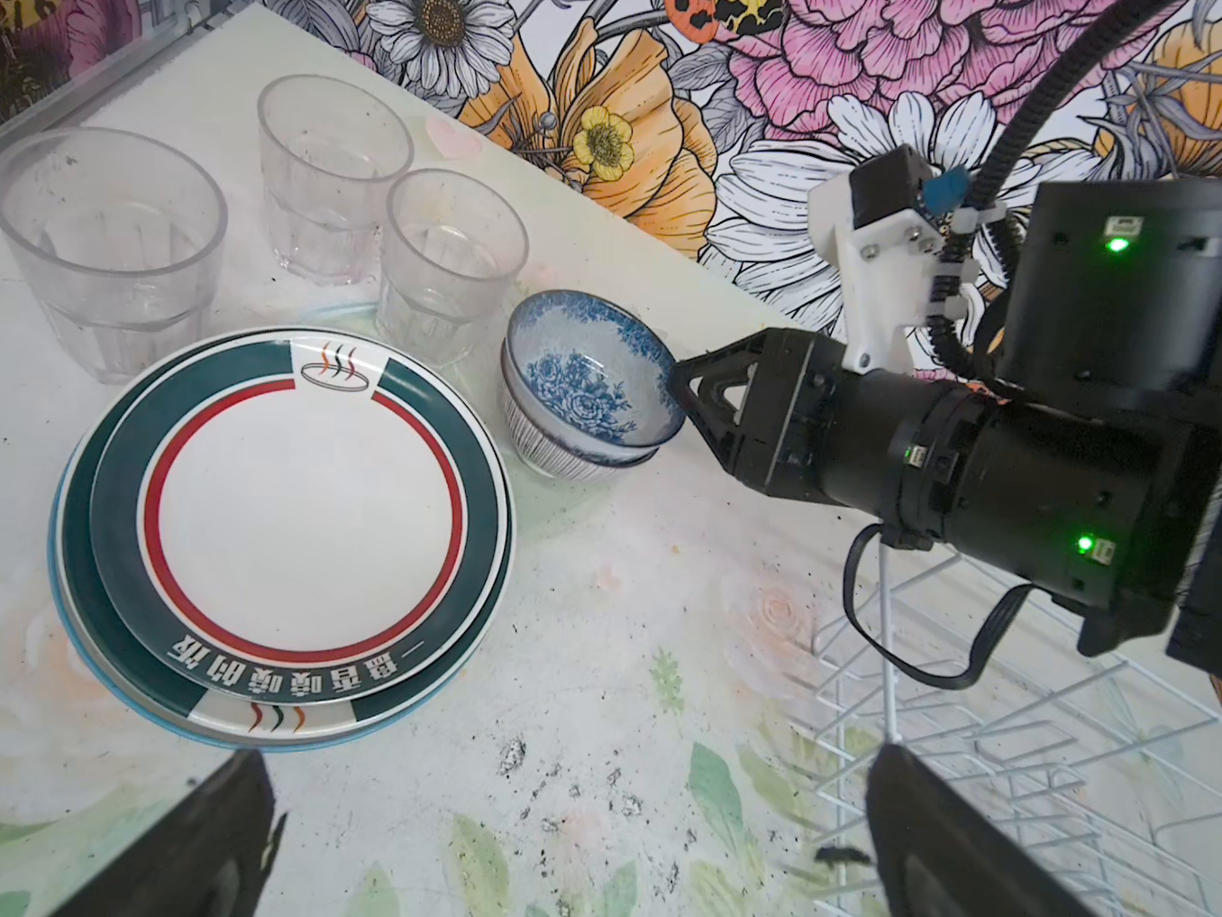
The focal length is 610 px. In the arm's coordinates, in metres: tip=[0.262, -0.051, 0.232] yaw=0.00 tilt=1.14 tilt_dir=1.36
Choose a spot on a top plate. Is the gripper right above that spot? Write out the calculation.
Top plate: pixel (304, 510)
Going straight down, the gripper lands at: (345, 869)
Offset right in the image ~ -0.052 m
Offset up in the image ~ 0.135 m
Image right, in the arm's axes = (cos(yaw), sin(yaw)) = (cos(0.00), sin(0.00)) = (1.000, 0.000)
Image up, in the arm's axes = (-sin(yaw), cos(yaw)) = (0.000, 1.000)
Move = offset right * image right + offset up * image up = -0.052 * (1.000, 0.000) + 0.135 * (0.000, 1.000) = (-0.052, 0.135) m
Target = tip + move = (0.262, -0.051) + (-0.052, 0.135) = (0.210, 0.084) m
Distance to move = sqrt((-0.052)**2 + 0.135**2) = 0.145 m
Lined up (within 0.02 m)? 0.145 >= 0.02, so no
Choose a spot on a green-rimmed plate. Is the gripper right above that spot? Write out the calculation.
Green-rimmed plate: pixel (202, 713)
Going straight down, the gripper lands at: (345, 869)
Offset right in the image ~ -0.068 m
Offset up in the image ~ 0.044 m
Image right, in the arm's axes = (cos(yaw), sin(yaw)) = (cos(0.00), sin(0.00)) = (1.000, 0.000)
Image up, in the arm's axes = (-sin(yaw), cos(yaw)) = (0.000, 1.000)
Move = offset right * image right + offset up * image up = -0.068 * (1.000, 0.000) + 0.044 * (0.000, 1.000) = (-0.068, 0.044) m
Target = tip + move = (0.262, -0.051) + (-0.068, 0.044) = (0.194, -0.007) m
Distance to move = sqrt((-0.068)**2 + 0.044**2) = 0.081 m
Lined up (within 0.02 m)? 0.081 >= 0.02, so no
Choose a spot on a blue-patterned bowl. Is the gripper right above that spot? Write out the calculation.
Blue-patterned bowl: pixel (592, 363)
Going straight down, the gripper lands at: (345, 869)
Offset right in the image ~ 0.096 m
Offset up in the image ~ 0.262 m
Image right, in the arm's axes = (cos(yaw), sin(yaw)) = (cos(0.00), sin(0.00)) = (1.000, 0.000)
Image up, in the arm's axes = (-sin(yaw), cos(yaw)) = (0.000, 1.000)
Move = offset right * image right + offset up * image up = 0.096 * (1.000, 0.000) + 0.262 * (0.000, 1.000) = (0.096, 0.262) m
Target = tip + move = (0.262, -0.051) + (0.096, 0.262) = (0.358, 0.211) m
Distance to move = sqrt(0.096**2 + 0.262**2) = 0.279 m
Lined up (within 0.02 m)? 0.279 >= 0.02, so no
